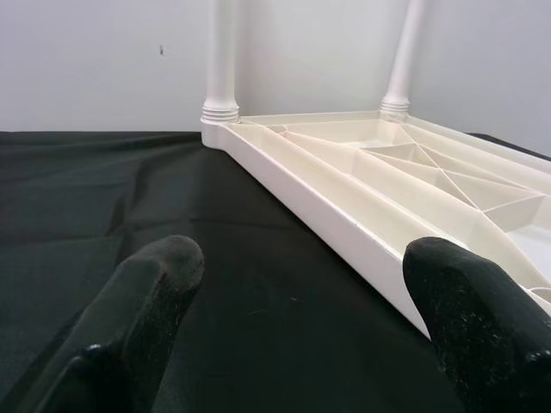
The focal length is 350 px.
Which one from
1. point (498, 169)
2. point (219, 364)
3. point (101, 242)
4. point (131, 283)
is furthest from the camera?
point (498, 169)

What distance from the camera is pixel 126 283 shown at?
0.070m

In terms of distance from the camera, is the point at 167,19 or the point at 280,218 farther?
the point at 167,19

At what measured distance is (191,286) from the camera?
0.291ft

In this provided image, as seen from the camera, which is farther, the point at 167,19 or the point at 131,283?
the point at 167,19

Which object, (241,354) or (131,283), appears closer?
(131,283)

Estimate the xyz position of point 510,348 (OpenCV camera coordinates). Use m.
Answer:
(0.040, 0.024, 0.059)

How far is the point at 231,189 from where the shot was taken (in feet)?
1.102

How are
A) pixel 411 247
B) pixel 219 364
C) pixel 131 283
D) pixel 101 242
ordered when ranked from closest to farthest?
pixel 131 283 → pixel 411 247 → pixel 219 364 → pixel 101 242

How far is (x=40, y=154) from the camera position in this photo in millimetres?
374

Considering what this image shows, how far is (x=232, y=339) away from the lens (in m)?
0.177

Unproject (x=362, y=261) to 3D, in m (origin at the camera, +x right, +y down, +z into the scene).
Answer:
(0.052, 0.034, 0.214)

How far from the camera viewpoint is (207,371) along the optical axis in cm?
15.8

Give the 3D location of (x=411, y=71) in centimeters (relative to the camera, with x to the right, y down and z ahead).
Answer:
(20.4, -20.7, 53.2)

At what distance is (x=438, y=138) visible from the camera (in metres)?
0.444

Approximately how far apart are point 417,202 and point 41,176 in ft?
1.124

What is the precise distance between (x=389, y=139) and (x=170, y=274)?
49.8 cm

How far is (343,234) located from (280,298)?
0.192 feet

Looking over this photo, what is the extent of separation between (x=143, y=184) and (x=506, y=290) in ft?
1.063

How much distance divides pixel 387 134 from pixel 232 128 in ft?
0.809

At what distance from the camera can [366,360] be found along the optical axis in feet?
0.554

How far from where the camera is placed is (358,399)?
0.150 meters

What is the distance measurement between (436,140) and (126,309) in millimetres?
459
